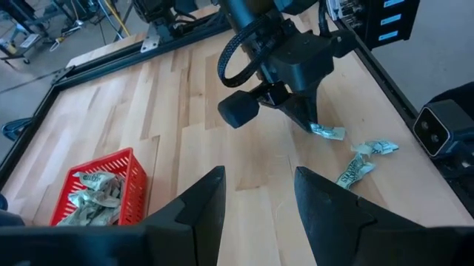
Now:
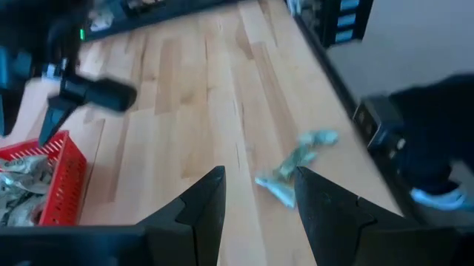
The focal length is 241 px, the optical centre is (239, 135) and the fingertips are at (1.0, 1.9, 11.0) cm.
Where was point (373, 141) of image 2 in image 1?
[441, 151]
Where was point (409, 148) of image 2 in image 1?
out of view
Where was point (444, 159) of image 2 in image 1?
out of view
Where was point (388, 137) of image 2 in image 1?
[459, 145]
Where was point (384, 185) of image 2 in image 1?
[453, 198]
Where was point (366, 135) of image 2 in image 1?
[430, 145]
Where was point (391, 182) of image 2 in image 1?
[464, 195]
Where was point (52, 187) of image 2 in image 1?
[123, 201]
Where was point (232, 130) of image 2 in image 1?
[282, 143]
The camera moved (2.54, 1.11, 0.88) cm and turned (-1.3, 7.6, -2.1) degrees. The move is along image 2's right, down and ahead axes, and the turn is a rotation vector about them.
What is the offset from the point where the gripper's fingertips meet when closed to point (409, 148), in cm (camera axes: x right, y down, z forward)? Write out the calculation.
Same point in image 1: out of view, so can't triangulate
Depth by eye ≈ 23.5 cm
Right of the camera ≈ 16.8 cm
Down from the camera ≈ 1.3 cm
From the fingertips = (right, down, depth) − fingertips = (16.8, 1.3, 23.5) − (1.0, 1.9, 11.0) = (15.8, -0.6, 12.5) cm
Is that point where the fingertips would close? no
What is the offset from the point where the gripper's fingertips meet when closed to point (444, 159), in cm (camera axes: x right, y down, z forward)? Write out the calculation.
Same point in image 1: out of view, so can't triangulate
Depth by eye ≈ 24.4 cm
Right of the camera ≈ 21.2 cm
Down from the camera ≈ 2.5 cm
From the fingertips = (right, down, depth) − fingertips = (21.2, 2.5, 24.4) − (1.0, 1.9, 11.0) = (20.2, 0.6, 13.4) cm
Is that point where the fingertips would close? no
